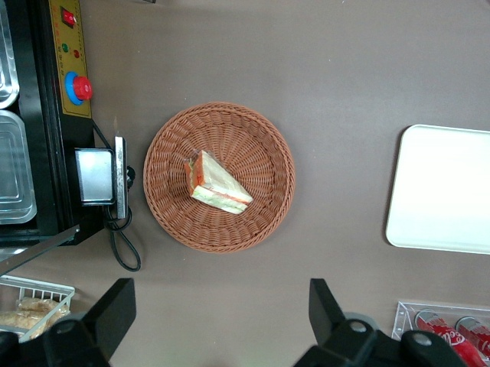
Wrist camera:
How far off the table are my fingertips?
I'd estimate 46.9 centimeters.
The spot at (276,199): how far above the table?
Its height is 3.4 centimeters.
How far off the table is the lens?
The camera is at 62.3 centimeters.
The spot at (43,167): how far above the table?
Its height is 13.4 centimeters.
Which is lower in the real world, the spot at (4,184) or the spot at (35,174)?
The spot at (4,184) is lower.
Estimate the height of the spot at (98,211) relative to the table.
Its height is 2.8 centimeters.
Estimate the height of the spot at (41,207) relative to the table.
It's 13.2 centimeters up.
